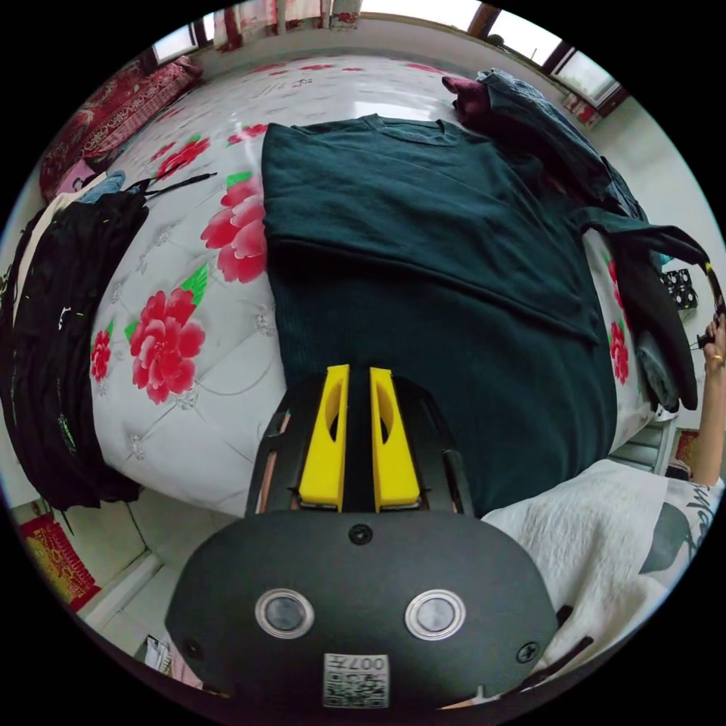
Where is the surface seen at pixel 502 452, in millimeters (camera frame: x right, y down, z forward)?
(148, 91, 193)

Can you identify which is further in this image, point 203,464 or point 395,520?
point 203,464

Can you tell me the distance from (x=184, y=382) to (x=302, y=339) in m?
0.144

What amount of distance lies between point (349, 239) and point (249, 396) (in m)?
0.177

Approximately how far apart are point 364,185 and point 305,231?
0.106 metres

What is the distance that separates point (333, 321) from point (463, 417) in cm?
15.2

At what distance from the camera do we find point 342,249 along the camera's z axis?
0.180m

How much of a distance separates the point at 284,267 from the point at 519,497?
376 mm

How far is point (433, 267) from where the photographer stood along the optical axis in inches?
7.52

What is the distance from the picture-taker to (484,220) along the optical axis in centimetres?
20.4

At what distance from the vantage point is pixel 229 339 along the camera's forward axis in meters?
0.186

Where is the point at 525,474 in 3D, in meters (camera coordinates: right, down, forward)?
(0.193, 0.127, 0.194)

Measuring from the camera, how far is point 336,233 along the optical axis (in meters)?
0.179

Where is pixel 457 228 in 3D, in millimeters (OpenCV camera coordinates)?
(106, -163, 201)

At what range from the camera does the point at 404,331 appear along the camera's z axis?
18.9cm

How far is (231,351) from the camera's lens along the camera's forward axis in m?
0.185

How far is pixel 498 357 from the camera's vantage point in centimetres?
19.8

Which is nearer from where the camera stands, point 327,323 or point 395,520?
point 395,520

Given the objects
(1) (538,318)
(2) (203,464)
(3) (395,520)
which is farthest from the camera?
(1) (538,318)

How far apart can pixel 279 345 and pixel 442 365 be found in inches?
6.04

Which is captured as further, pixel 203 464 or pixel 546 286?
pixel 546 286

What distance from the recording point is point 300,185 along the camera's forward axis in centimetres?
18.3

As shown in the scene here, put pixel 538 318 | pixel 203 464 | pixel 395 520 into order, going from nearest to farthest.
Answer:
1. pixel 395 520
2. pixel 203 464
3. pixel 538 318
